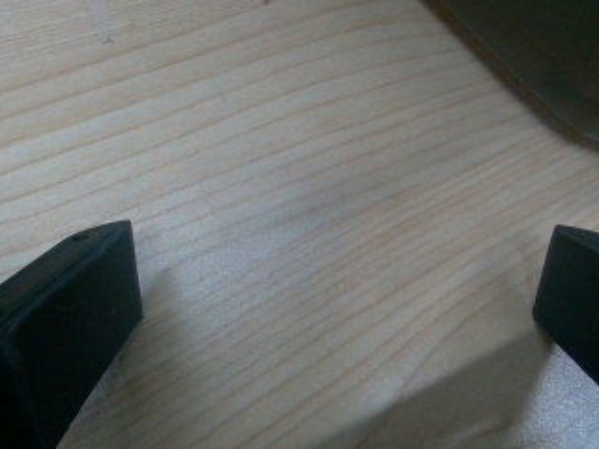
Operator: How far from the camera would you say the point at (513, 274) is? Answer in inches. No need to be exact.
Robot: In camera coordinates, the point at (513, 274) has a depth of 4in.
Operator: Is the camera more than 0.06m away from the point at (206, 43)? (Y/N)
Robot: Y
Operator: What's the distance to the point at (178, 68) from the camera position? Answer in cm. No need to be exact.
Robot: Along the camera's viewing axis, the point at (178, 68) is 13cm out.
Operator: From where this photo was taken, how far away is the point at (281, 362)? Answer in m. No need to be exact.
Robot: The distance from the camera to the point at (281, 362) is 0.09m.
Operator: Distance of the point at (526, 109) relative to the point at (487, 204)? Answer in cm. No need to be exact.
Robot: A string stretched from the point at (487, 204) to the point at (526, 109) would measure 4cm.
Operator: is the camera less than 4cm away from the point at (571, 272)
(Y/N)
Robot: N
